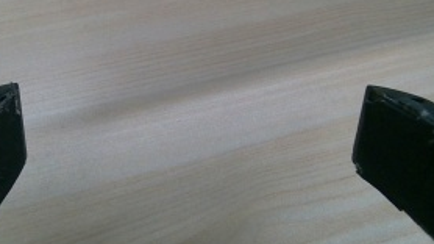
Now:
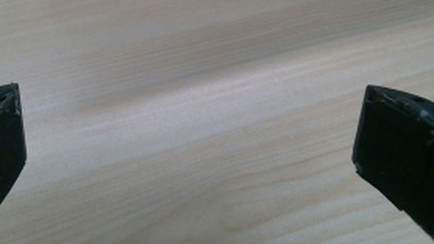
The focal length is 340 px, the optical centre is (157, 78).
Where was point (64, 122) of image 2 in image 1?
[83, 128]
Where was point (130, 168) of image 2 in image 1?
[154, 180]
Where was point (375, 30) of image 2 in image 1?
[419, 35]
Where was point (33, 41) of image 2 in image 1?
[49, 37]
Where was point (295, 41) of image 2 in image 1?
[333, 44]
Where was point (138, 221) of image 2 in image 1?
[163, 240]
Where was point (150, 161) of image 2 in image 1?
[176, 174]
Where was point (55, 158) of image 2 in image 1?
[73, 167]
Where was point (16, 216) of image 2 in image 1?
[30, 231]
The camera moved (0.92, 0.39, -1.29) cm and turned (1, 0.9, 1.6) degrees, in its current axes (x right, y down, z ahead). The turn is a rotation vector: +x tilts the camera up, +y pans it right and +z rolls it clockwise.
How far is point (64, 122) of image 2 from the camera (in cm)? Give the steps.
Same point in image 1: (83, 128)
Lens distortion: small
With the camera's turn undone = (83, 128) rotated by (-1, -0.9, -1.6) degrees = (79, 136)
Disparity in x = 79 - 64 = 15 px
Pixels from centre = 79 - 157 = -78 px
Depth = (focal length * move right - pixels from centre * move ahead) / disparity = (340 * 0.92 - (-78) * (-1.29)) / 15 = (312.8 - 100.62) / 15 = 212.18 / 15 = 14.1 cm
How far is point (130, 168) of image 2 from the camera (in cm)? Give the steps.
Same point in image 1: (154, 180)
Lens distortion: small
With the camera's turn undone = (154, 180) rotated by (-1, -0.9, -1.6) degrees = (152, 187)
Disparity in x = 152 - 130 = 22 px
Pixels from centre = 152 - 157 = -5 px
Depth = (focal length * move right - pixels from centre * move ahead) / disparity = (340 * 0.92 - (-5) * (-1.29)) / 22 = (312.8 - 6.45) / 22 = 306.35 / 22 = 13.9 cm
